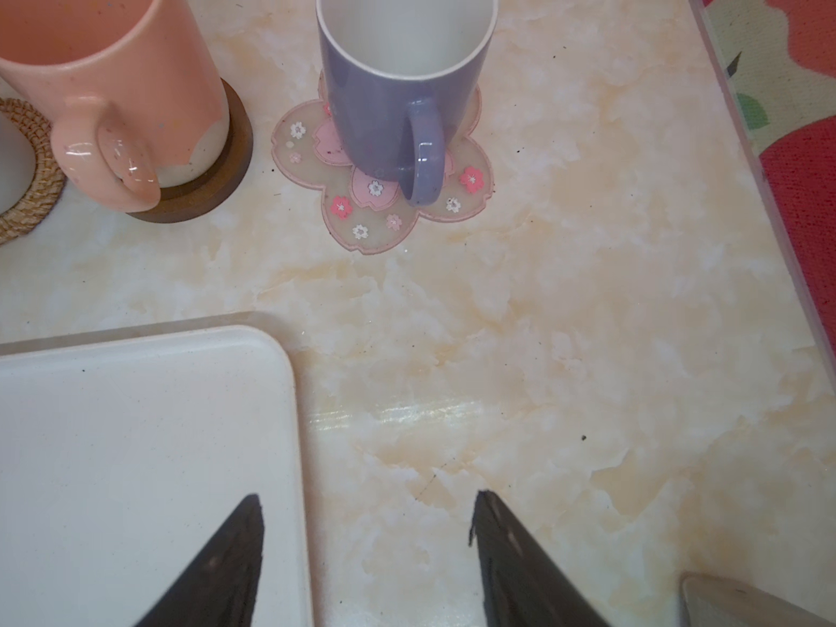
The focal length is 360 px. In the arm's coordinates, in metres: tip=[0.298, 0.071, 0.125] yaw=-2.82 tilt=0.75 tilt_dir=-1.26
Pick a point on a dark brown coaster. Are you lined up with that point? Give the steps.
Dark brown coaster: pixel (189, 199)
Where the gripper would land if it went straight down: (364, 469)
Gap right in the image ≈ -0.114 m
Gap up in the image ≈ 0.151 m
Image right, in the arm's axes = (cos(yaw), sin(yaw)) = (cos(-2.82), sin(-2.82)) = (-0.949, -0.316)
Image up, in the arm's axes = (-sin(yaw), cos(yaw)) = (0.316, -0.949)
Move = gap right · image right + gap up · image up = -0.114 · (-0.949, -0.316) + 0.151 · (0.316, -0.949) = (0.156, -0.107) m
Goal = tip + move = (0.298, 0.071) + (0.156, -0.107) = (0.454, -0.036) m
Distance to move = √(0.156² + (-0.107)²) = 0.189 m
Lined up (within 0.02 m)? 0.189 ≥ 0.02, so no
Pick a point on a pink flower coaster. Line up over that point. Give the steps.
Pink flower coaster: pixel (368, 213)
Where the gripper would land if it went straight down: (364, 469)
Gap right in the image ≈ 0.001 m
Gap up in the image ≈ 0.149 m
Image right, in the arm's axes = (cos(yaw), sin(yaw)) = (cos(-2.82), sin(-2.82)) = (-0.949, -0.316)
Image up, in the arm's axes = (-sin(yaw), cos(yaw)) = (0.316, -0.949)
Move = gap right · image right + gap up · image up = 0.001 · (-0.949, -0.316) + 0.149 · (0.316, -0.949) = (0.046, -0.142) m
Goal = tip + move = (0.298, 0.071) + (0.046, -0.142) = (0.344, -0.071) m
Distance to move = √(0.046² + (-0.142)²) = 0.149 m
Lined up before moving (within 0.02 m)? 0.149 ≥ 0.02, so no
